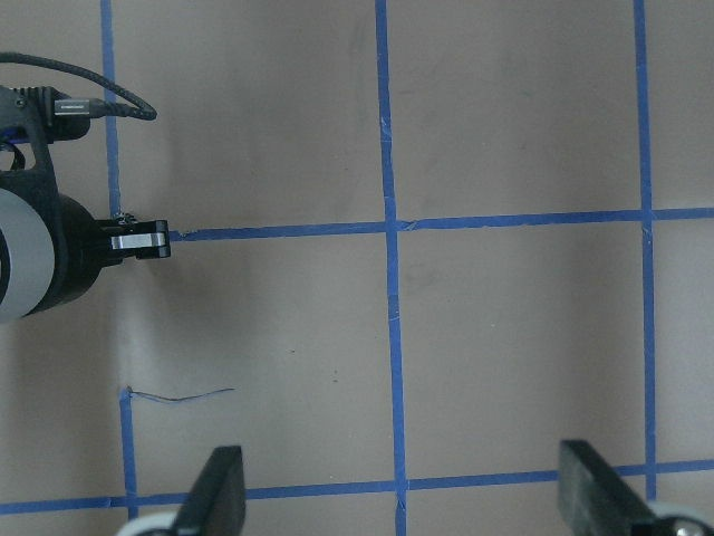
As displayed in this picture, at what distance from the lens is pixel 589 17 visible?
0.469 m

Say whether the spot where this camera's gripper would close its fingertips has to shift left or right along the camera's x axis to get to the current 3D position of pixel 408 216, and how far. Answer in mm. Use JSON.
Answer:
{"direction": "right", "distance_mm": 34}

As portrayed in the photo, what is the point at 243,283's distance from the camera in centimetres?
47.3

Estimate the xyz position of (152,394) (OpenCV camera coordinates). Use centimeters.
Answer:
(-19.0, 11.5, 47.7)

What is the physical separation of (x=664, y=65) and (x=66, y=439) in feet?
2.131

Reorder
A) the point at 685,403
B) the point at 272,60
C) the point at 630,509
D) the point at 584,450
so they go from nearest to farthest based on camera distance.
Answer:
the point at 630,509 → the point at 584,450 → the point at 272,60 → the point at 685,403

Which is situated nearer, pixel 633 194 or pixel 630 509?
pixel 630 509

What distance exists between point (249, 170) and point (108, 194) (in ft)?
0.419

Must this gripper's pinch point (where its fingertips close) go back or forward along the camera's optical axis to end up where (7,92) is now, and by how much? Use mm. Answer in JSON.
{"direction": "forward", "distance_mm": 137}

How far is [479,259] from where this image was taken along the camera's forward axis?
0.479 meters

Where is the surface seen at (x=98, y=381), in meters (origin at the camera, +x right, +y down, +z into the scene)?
(-0.238, 0.102, 0.474)

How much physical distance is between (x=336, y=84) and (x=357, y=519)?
405mm

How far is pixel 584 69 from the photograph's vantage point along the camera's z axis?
472 millimetres

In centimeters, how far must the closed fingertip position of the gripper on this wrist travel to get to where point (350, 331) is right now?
31.9

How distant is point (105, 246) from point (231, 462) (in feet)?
0.899

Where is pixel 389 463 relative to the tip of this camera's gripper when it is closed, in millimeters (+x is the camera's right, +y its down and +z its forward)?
(18, 125, 327)

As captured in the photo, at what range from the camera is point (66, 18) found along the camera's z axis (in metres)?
0.453

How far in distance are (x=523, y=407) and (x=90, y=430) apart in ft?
1.325

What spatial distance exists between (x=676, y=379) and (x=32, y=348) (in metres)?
0.603

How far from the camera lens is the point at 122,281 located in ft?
1.540

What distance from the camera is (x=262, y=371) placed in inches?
18.84

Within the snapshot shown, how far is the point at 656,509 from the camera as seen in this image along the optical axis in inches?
19.66

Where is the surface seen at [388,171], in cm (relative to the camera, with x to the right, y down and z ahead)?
(2.8, -9.0, 47.1)

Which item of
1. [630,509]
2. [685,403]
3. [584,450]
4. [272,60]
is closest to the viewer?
[630,509]

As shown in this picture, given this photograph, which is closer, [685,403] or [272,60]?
[272,60]

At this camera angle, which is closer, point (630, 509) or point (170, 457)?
point (630, 509)

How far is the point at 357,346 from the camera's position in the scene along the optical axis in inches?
18.91
